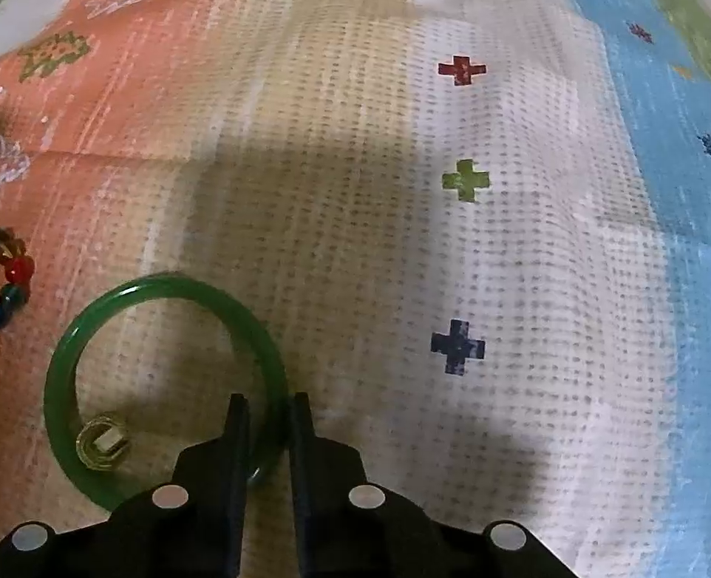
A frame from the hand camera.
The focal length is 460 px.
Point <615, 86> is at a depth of 7.1 inches.
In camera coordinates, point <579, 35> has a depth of 7.6 inches.
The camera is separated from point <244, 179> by 5.8 inches.
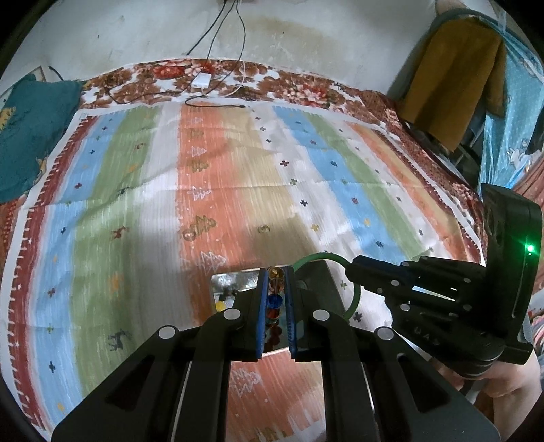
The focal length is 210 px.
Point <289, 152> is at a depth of 19.5 inches.
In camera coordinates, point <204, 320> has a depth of 8.9 inches.
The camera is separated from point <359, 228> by 15.8 inches.
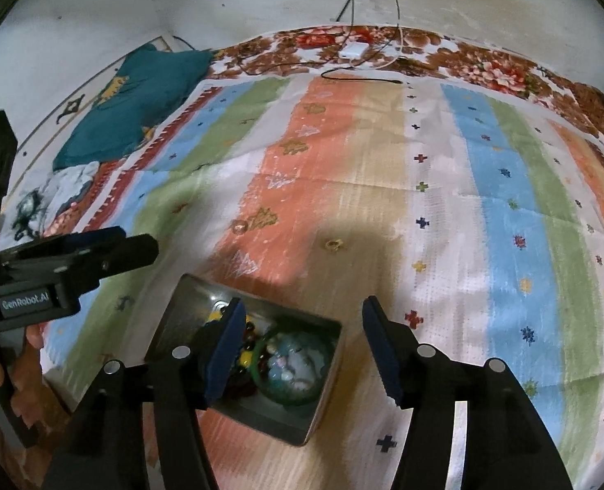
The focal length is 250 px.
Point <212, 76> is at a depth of 26.7 inches.
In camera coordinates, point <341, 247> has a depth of 10.6 inches.
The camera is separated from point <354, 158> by 13.4 inches.
